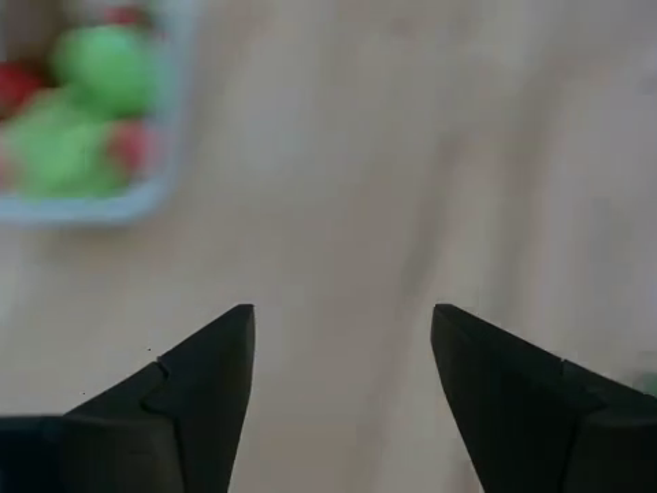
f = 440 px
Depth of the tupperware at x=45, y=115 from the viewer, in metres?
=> 0.211 m
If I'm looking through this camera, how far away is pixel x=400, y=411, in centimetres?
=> 22.2 cm
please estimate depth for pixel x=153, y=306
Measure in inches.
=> 8.8 in
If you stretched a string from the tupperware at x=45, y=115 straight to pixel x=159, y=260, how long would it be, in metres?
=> 0.090 m
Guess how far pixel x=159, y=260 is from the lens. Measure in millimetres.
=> 231 mm
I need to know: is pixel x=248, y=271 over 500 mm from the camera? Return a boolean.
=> False
